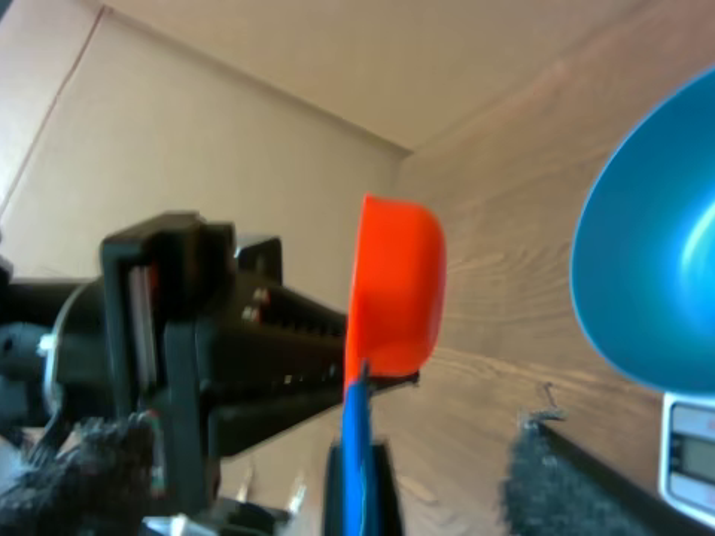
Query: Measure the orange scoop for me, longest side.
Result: The longest measurement of the orange scoop is around 54 mm.
